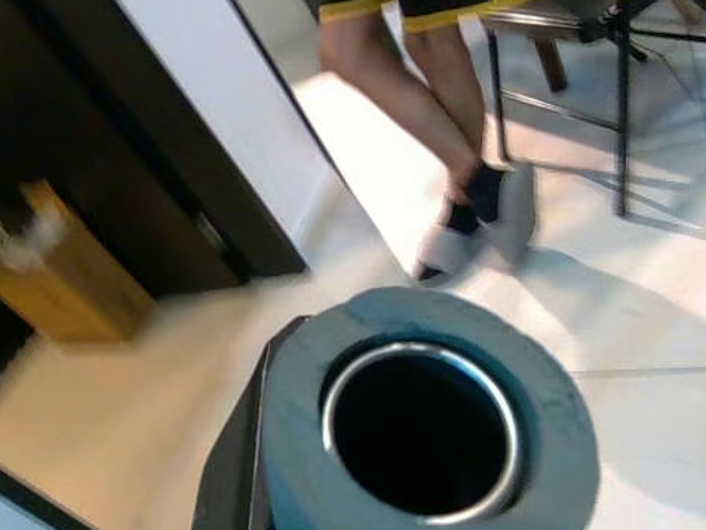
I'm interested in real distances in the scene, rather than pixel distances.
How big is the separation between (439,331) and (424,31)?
1.131 meters

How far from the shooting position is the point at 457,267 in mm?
1352

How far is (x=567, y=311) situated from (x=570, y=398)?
1.149 m

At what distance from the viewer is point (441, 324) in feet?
0.223

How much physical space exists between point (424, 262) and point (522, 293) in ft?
0.772

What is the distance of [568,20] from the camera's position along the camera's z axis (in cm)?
112.0

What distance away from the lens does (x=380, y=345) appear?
0.221ft

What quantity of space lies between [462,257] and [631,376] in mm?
457

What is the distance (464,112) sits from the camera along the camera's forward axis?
117.4 centimetres

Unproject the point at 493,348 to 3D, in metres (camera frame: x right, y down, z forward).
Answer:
(0.016, 0.009, 0.068)

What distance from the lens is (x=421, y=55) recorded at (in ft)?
3.725

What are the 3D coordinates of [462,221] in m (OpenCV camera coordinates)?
(0.246, -0.099, 1.371)

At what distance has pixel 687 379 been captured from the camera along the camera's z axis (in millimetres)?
963

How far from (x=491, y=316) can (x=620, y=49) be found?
1176 millimetres

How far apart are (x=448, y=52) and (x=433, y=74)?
0.051 meters

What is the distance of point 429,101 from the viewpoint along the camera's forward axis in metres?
1.156

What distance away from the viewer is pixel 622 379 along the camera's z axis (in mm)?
1005

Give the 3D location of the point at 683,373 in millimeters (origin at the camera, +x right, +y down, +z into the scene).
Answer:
(517, 169, 972)
